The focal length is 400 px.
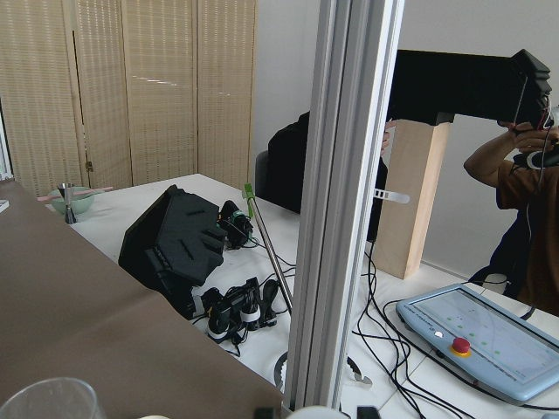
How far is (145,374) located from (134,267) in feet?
0.991

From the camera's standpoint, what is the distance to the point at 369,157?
1.136 feet

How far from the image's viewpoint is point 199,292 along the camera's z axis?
91.1 centimetres

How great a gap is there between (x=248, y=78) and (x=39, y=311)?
2.062 m

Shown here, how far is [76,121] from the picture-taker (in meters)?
1.704

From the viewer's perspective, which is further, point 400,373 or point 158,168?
point 158,168

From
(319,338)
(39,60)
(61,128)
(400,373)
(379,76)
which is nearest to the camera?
(379,76)

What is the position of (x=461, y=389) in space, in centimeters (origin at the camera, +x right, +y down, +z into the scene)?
(31.6, 31.8, 70.4)

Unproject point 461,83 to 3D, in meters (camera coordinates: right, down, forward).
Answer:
(0.369, -0.255, 0.824)

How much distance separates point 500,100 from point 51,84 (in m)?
1.605

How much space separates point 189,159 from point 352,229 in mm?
2135

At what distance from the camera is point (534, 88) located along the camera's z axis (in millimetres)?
762

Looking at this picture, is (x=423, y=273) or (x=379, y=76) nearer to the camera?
(x=379, y=76)

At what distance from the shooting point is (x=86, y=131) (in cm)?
175.6

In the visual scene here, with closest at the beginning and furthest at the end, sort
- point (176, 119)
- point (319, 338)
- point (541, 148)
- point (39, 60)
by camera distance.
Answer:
point (319, 338)
point (541, 148)
point (39, 60)
point (176, 119)

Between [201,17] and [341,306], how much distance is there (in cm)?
214.6

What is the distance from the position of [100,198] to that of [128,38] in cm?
97.3

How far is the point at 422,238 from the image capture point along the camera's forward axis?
1.042 metres

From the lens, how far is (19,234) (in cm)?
90.5

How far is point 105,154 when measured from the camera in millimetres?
1915

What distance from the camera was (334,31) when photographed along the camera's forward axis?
1.074 ft

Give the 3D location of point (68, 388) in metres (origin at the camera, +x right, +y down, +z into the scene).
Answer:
(-0.154, 0.130, 0.292)

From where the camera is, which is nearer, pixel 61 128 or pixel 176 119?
pixel 61 128
